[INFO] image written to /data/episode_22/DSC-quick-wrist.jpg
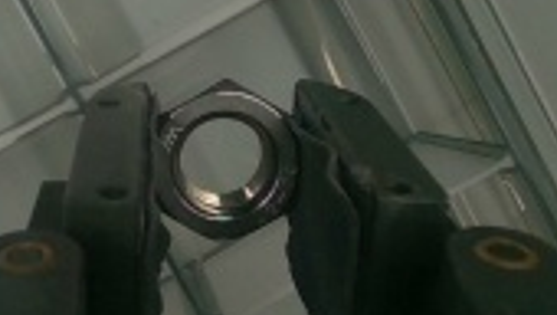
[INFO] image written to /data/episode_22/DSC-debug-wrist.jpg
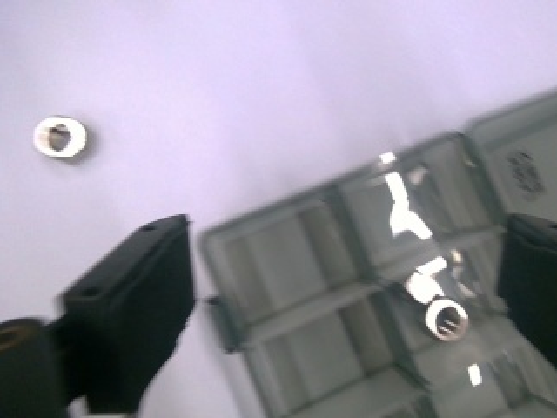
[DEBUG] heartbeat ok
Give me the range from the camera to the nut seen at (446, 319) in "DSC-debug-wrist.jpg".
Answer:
The range from the camera to the nut seen at (446, 319) in "DSC-debug-wrist.jpg" is 0.18 m.
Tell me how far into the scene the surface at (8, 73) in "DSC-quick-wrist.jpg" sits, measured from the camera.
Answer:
The surface at (8, 73) in "DSC-quick-wrist.jpg" has a depth from the camera of 0.15 m.
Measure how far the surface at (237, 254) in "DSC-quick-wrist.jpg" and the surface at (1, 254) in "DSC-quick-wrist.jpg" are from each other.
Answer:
The surface at (237, 254) in "DSC-quick-wrist.jpg" and the surface at (1, 254) in "DSC-quick-wrist.jpg" sit about 0.10 m from each other.
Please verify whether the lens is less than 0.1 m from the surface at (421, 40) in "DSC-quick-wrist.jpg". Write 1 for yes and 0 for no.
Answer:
0
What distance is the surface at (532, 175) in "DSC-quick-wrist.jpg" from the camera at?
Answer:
The z-distance from the camera to the surface at (532, 175) in "DSC-quick-wrist.jpg" is 0.15 m.
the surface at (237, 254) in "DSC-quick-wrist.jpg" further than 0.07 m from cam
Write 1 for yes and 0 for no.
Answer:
1
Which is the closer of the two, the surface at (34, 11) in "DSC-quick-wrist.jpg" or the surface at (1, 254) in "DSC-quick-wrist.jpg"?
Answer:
Weighing the surface at (34, 11) in "DSC-quick-wrist.jpg" against the surface at (1, 254) in "DSC-quick-wrist.jpg" for camera distance, the nearer is the surface at (1, 254) in "DSC-quick-wrist.jpg".
